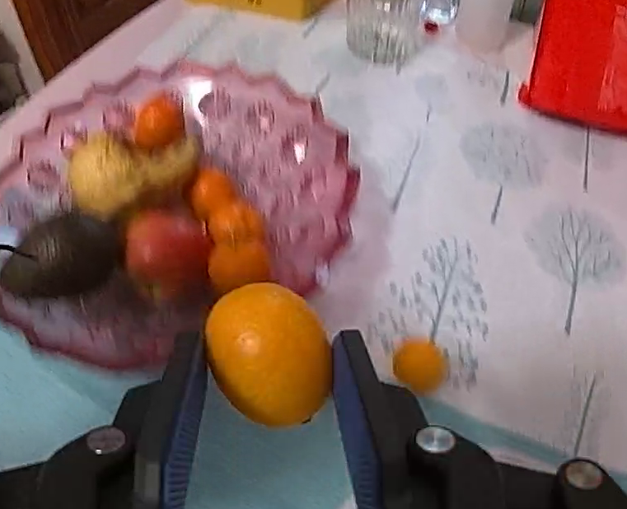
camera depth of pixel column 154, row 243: 307 millimeters
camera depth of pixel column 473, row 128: 464 millimeters
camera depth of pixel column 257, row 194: 395 millimeters
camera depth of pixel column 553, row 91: 447 millimeters
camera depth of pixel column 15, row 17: 1091 millimeters
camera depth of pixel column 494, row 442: 304 millimeters
